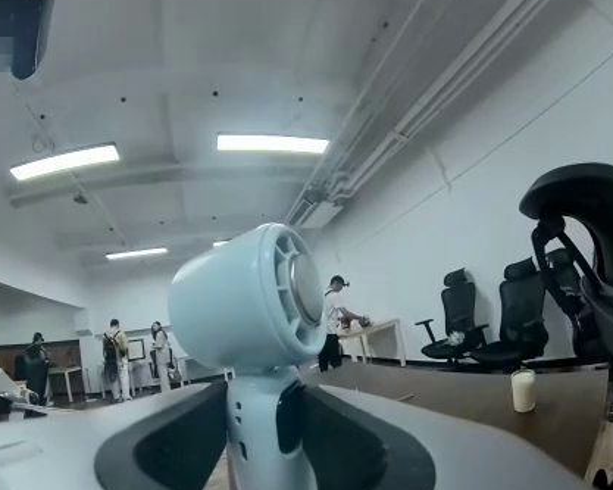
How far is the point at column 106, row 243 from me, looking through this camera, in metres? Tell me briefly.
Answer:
In camera coordinates, the point at column 106, row 243 has a depth of 3.522m.
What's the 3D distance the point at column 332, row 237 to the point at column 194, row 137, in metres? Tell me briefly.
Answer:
From the point at column 332, row 237 to the point at column 194, row 137 it is 3.301m.
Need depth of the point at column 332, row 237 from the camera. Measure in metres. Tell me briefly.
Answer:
From where the picture was taken, the point at column 332, row 237 is about 4.916m away.
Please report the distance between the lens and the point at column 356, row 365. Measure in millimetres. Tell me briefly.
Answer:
In camera coordinates, the point at column 356, row 365 has a depth of 1190mm.
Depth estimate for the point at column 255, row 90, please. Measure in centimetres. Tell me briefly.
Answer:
Along the camera's viewing axis, the point at column 255, row 90 is 244.5cm out.
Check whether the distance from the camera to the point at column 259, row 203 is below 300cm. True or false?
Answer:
False.
